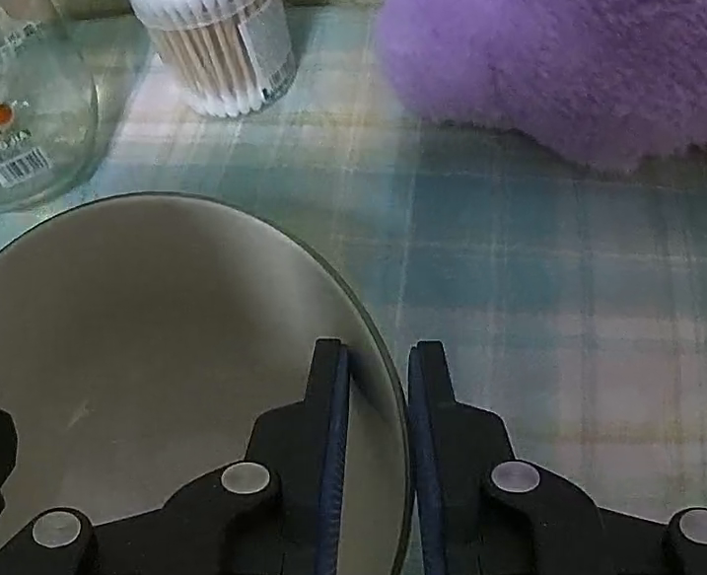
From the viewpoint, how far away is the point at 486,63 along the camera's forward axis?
0.620 feet

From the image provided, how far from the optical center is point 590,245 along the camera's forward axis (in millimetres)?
202

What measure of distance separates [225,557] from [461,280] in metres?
0.147

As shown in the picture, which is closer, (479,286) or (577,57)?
(577,57)

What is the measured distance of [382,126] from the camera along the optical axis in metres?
0.234

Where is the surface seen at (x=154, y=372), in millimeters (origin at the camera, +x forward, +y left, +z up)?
(163, 55, -25)

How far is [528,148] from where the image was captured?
0.222 meters

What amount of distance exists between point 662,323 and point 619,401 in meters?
0.032

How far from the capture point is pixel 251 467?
8.4 centimetres

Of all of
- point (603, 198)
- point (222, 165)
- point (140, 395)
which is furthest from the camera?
point (222, 165)

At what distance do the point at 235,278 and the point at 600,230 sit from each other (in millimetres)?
132

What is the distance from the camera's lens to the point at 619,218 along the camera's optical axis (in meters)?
0.205

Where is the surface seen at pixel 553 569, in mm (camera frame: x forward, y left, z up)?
(65, -23, -34)

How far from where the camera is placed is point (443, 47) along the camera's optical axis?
0.193 meters

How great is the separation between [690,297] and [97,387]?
0.632 feet

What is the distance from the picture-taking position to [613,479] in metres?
0.168

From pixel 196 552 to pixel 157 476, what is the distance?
106 millimetres

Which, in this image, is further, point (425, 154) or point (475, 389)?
point (425, 154)

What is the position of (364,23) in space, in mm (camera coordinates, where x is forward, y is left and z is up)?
(260, -5, 121)

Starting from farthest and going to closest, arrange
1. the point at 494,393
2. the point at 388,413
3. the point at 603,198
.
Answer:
the point at 603,198 → the point at 494,393 → the point at 388,413

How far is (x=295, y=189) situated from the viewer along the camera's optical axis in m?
0.225

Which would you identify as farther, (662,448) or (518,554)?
(662,448)

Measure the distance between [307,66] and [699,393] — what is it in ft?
0.669
